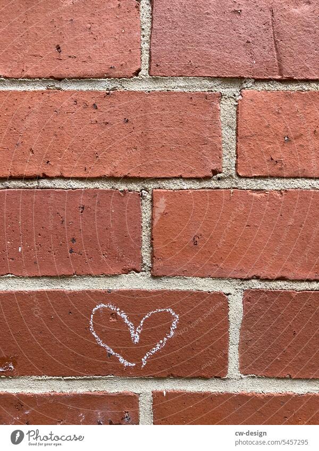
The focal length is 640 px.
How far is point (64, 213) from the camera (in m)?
0.516
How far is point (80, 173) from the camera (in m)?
0.514
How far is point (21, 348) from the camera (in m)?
0.528
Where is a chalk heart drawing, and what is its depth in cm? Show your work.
Location: (134, 331)
Endpoints: (90, 328), (173, 334)
Size in the image = sqrt((173 - 90)^2 + (334 - 328)^2) = 83 px
Actual size ≈ 6.8 cm
Distance from the camera = focal length * actual size / size in the image = 640 * 6.8 / 83 = 52.4 cm
